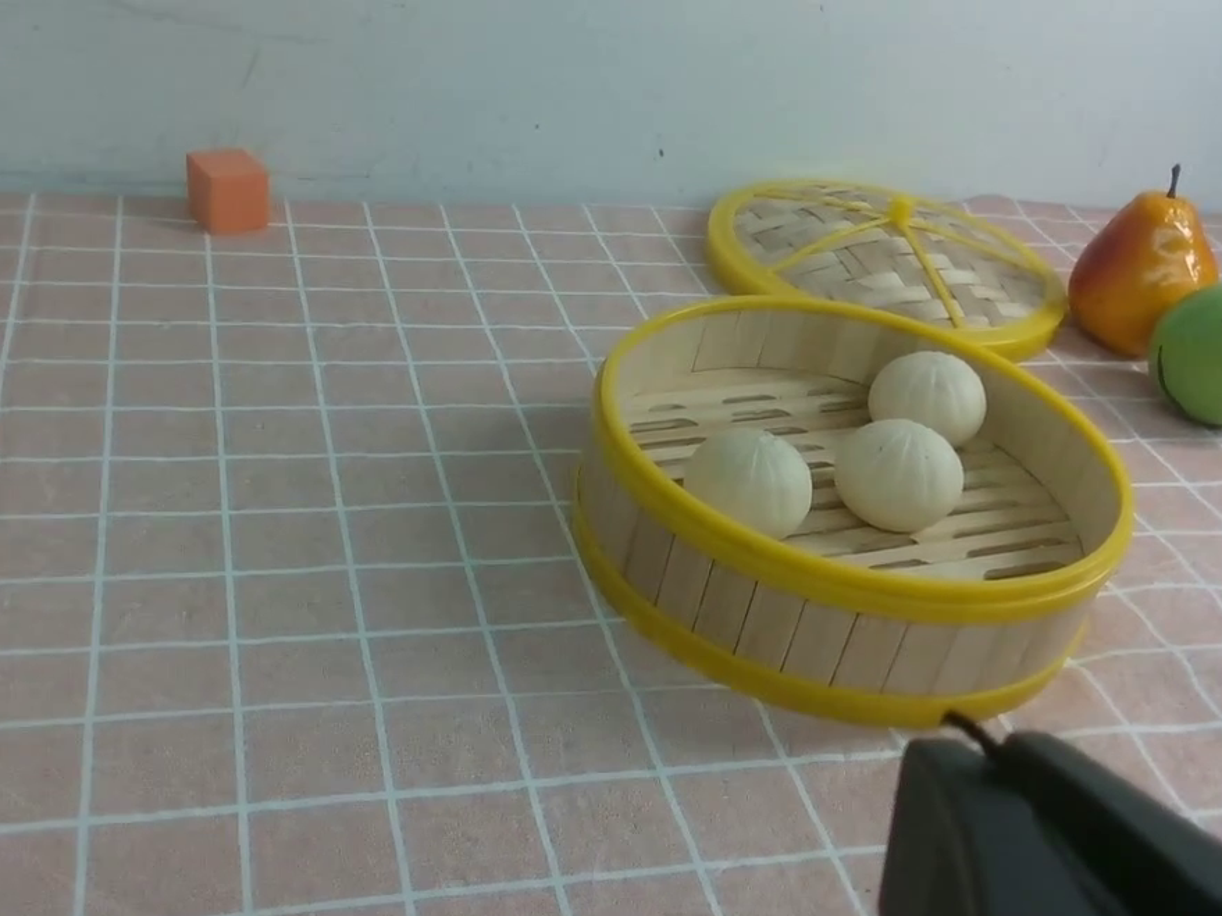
Looking at the basket at x=872, y=627, how wide is it?
A: 2.2 in B: 7.9 in C: 4.1 in
B
